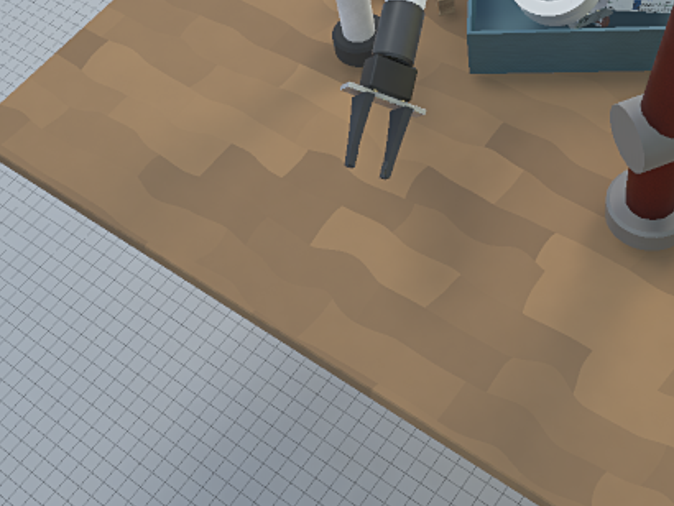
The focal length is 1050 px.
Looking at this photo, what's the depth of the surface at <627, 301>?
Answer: about 1.15 m
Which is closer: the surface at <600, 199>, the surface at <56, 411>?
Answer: the surface at <600, 199>
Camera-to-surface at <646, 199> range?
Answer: about 1.13 m
